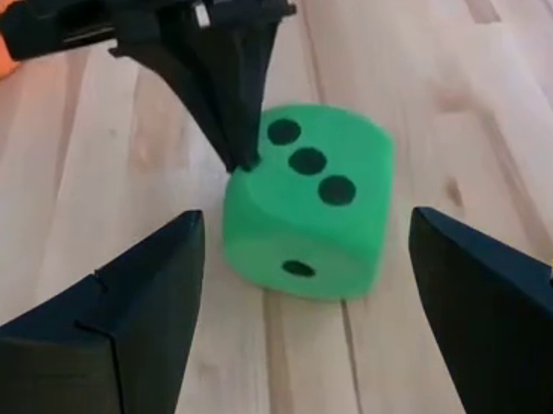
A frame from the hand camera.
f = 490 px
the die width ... 7.6 cm
